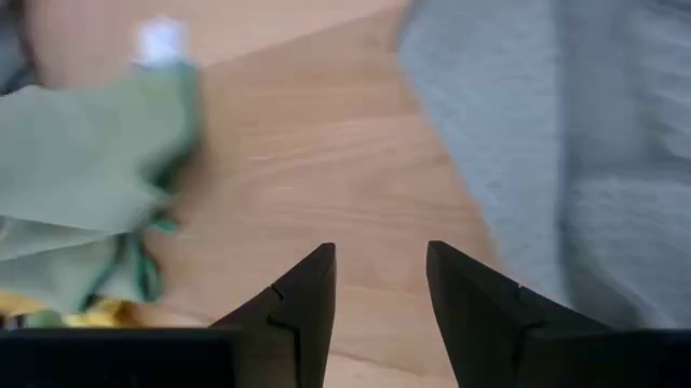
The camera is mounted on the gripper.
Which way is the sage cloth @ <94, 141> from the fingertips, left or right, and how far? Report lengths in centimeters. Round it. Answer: left 20
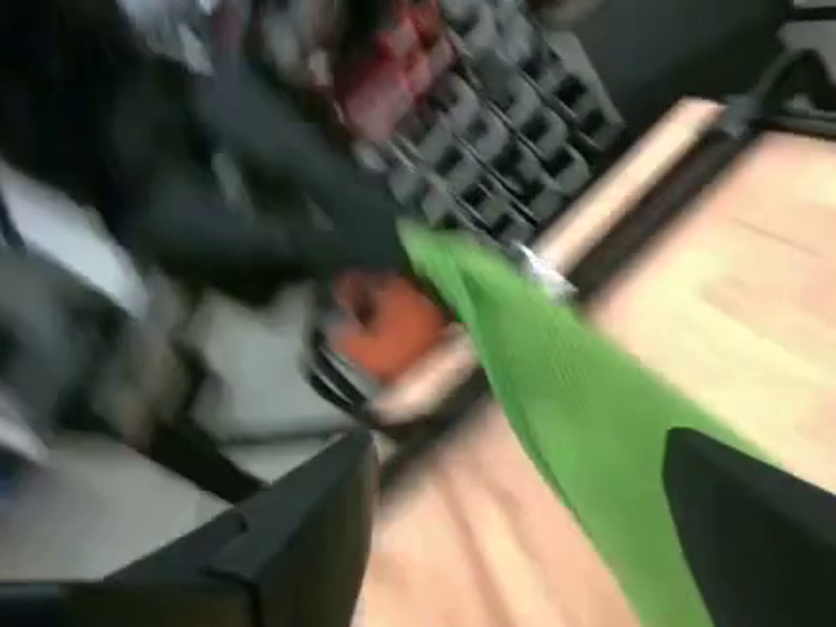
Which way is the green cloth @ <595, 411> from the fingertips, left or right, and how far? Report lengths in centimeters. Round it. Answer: right 2
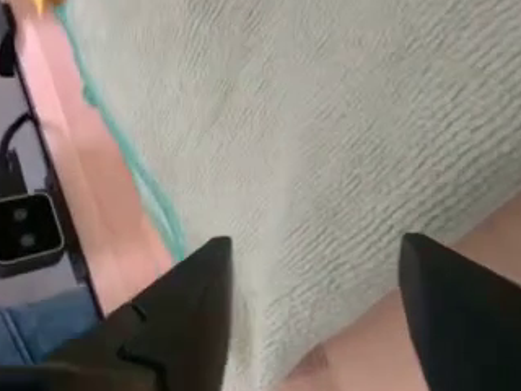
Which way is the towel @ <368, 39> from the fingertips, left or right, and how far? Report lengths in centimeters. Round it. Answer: right 2
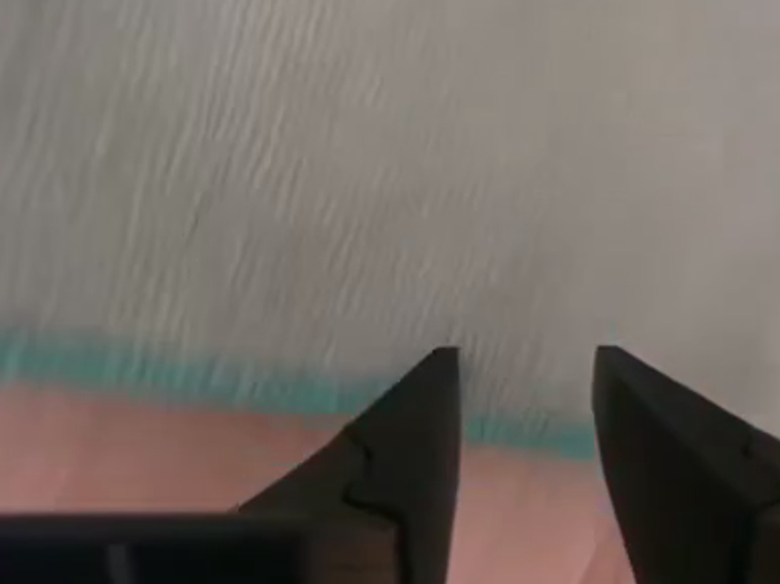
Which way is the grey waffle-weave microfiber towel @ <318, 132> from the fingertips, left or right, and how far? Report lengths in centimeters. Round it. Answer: left 4
